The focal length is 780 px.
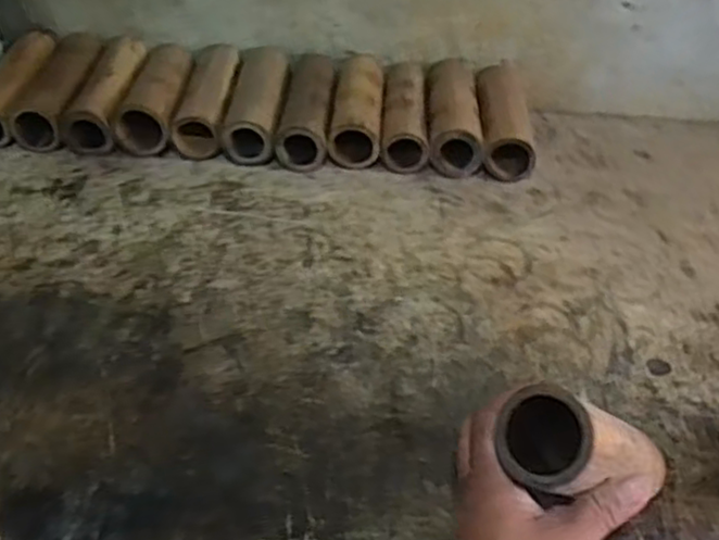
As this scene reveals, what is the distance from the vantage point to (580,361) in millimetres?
653

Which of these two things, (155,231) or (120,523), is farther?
(155,231)

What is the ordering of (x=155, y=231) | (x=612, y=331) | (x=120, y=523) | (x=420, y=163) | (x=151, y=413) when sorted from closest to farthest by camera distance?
(x=120, y=523) < (x=151, y=413) < (x=612, y=331) < (x=155, y=231) < (x=420, y=163)

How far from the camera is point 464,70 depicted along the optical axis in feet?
3.101

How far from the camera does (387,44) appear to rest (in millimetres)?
937

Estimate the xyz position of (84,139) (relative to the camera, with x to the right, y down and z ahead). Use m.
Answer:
(-0.291, -0.138, 0.830)

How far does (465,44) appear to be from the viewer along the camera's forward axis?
941mm

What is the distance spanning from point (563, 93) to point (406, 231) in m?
0.342

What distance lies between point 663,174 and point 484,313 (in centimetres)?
33.6

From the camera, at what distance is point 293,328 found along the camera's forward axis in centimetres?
67.0

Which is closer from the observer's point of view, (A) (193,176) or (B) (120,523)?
(B) (120,523)

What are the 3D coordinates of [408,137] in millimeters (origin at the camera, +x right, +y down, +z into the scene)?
(51, -138, 818)

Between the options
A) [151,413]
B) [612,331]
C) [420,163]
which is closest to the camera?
[151,413]

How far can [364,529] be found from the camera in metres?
0.535

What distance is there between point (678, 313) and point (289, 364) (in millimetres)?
349

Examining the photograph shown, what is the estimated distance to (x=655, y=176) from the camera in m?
0.877

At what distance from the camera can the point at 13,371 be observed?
63.1 cm

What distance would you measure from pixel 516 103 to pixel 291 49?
275 millimetres

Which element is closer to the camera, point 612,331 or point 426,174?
point 612,331

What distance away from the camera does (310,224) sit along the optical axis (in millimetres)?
769

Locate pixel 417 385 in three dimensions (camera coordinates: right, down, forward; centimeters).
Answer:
(4.7, 9.2, 62.7)

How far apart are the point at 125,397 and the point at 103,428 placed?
1.26 inches

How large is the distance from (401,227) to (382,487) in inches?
11.66
